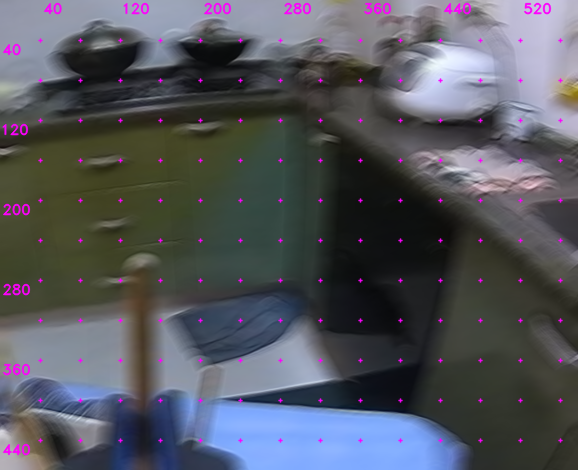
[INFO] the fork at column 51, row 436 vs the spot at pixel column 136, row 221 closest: the fork at column 51, row 436
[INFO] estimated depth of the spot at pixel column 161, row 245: 1.8 m
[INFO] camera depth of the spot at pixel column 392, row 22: 1.7 m
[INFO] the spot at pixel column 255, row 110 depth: 1.6 m
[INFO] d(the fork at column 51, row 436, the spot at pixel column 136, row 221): 1.4 m
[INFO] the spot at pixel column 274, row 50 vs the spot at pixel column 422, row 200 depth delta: 1.0 m
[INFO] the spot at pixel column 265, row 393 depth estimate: 1.6 m
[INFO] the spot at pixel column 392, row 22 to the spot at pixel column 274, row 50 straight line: 0.5 m
